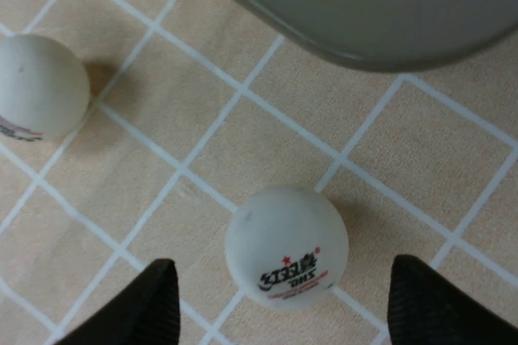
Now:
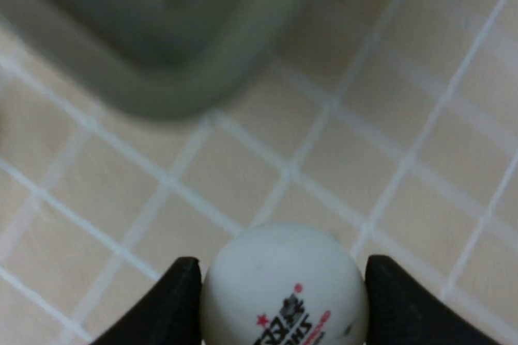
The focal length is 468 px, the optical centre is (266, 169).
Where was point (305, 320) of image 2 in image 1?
moved
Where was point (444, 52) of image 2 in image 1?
out of view
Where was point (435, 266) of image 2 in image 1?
out of view
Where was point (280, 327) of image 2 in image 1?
moved
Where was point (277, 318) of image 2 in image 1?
moved
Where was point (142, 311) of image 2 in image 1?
on the gripper
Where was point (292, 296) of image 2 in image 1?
moved
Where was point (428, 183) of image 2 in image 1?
out of view
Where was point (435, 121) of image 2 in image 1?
out of view
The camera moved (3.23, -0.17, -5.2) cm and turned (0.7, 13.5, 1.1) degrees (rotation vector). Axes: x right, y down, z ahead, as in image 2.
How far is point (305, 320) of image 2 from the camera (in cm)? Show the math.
Same point in image 1: it moved, so can't triangulate
Depth by eye ≈ 8.9 cm
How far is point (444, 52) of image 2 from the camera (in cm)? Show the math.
Same point in image 1: out of view, so can't triangulate
Depth by eye ≈ 24.1 cm
